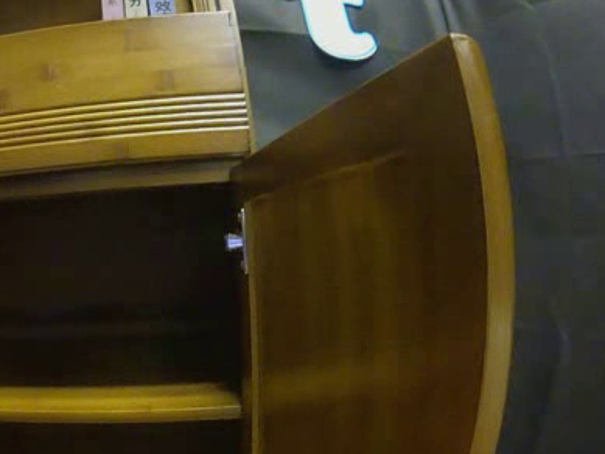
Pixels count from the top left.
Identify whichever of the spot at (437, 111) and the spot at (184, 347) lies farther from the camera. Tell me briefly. Looks like the spot at (184, 347).
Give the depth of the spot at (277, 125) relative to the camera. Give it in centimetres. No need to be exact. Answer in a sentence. It's roughly 98 centimeters from the lens.
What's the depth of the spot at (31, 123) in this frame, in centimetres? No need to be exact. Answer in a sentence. I'd say 35 centimeters.
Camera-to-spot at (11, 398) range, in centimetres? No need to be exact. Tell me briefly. About 38 centimeters.
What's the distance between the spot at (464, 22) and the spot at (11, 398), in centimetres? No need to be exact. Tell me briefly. About 127 centimeters.
